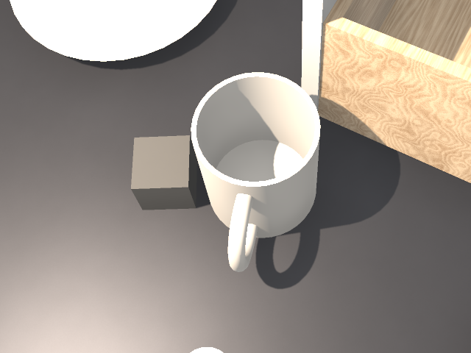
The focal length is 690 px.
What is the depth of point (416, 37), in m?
0.496
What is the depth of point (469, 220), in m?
0.454
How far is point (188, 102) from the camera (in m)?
0.507
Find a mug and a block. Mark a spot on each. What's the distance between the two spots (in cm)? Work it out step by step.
Mug: pixel (257, 148), depth ≈ 48.3 cm
Block: pixel (164, 173), depth ≈ 44.4 cm
Gap across the image ≈ 6.3 cm
Depth gap = 48.3 − 44.4 = 3.9 cm
Total distance = √(gap across the image² + depth gap²) = √(6.3² + 3.9²) = 7.4 cm
